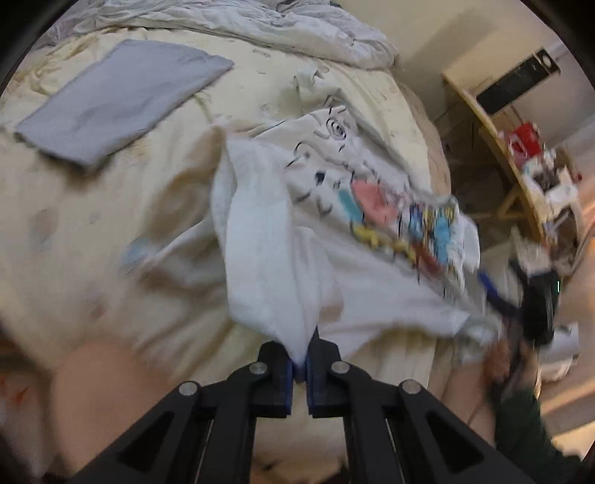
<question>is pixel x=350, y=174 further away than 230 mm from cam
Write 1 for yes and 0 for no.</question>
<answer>1</answer>
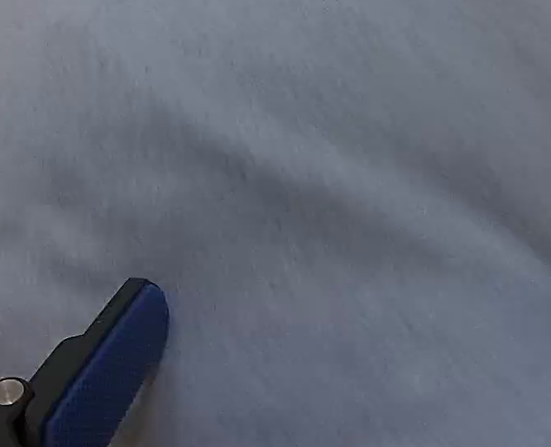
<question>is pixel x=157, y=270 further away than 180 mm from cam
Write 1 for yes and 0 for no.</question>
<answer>0</answer>
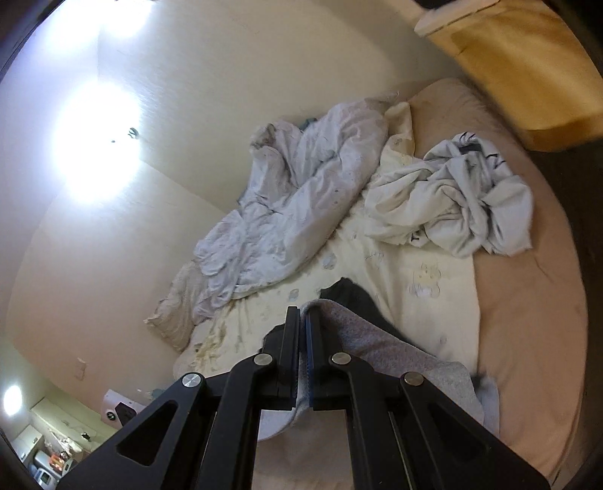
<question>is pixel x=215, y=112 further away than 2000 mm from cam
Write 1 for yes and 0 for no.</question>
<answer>0</answer>
